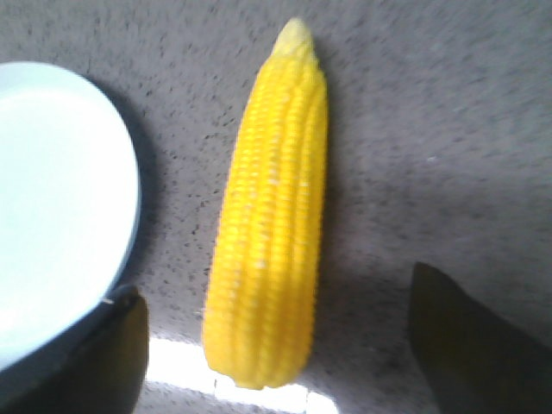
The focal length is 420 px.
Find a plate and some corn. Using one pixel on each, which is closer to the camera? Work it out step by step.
Plate: at (70, 181), depth: about 25.9 cm
Corn: at (260, 304), depth: about 17.4 cm
Depths: 17.4 < 25.9
Closer to the camera: corn
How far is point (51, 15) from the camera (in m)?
0.301
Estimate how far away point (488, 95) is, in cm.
22.9
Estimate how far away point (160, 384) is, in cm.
22.1
